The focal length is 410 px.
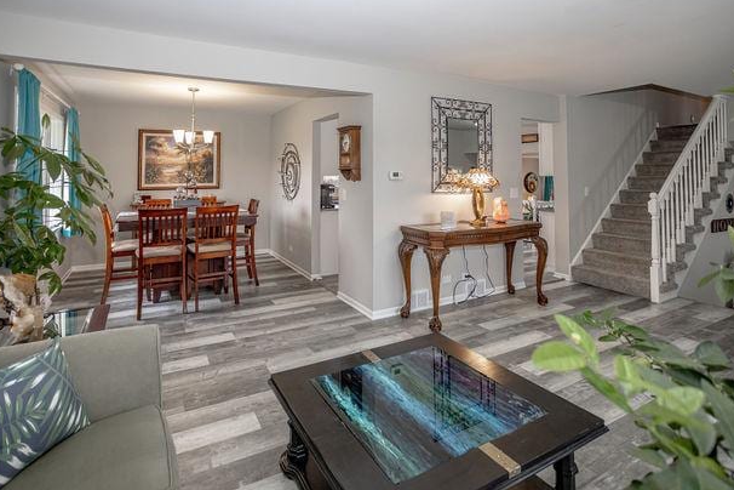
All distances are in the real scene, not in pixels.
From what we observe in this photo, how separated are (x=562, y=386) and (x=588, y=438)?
1.27 meters

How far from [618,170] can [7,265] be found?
6.81 meters

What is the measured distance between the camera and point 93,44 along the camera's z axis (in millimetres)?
2891

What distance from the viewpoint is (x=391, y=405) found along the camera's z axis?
166cm

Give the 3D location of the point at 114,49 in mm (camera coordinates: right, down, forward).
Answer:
(-1806, -1399, 2948)

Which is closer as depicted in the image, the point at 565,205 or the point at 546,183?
the point at 565,205

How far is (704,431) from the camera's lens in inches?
17.2

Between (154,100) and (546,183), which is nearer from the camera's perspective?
(154,100)

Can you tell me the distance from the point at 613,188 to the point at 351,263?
408 centimetres

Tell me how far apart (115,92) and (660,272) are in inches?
276

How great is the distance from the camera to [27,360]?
1.39 meters

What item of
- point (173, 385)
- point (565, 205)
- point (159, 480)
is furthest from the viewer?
point (565, 205)

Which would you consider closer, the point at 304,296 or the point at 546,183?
the point at 304,296

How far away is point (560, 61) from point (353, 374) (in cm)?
350

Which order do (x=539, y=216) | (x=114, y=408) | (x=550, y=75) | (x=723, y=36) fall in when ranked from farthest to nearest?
(x=539, y=216)
(x=550, y=75)
(x=723, y=36)
(x=114, y=408)

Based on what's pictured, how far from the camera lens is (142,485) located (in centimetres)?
119

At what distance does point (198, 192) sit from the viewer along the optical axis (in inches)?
274

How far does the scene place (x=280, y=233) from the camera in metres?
6.98

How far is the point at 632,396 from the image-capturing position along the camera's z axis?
15.5 inches

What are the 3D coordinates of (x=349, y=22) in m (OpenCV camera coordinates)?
(-0.12, -1.55, 2.85)

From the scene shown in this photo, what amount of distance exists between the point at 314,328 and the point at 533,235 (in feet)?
7.99

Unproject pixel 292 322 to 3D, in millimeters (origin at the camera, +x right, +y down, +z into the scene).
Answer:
(-709, 733, 3898)

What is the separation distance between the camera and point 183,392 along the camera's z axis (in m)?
2.61
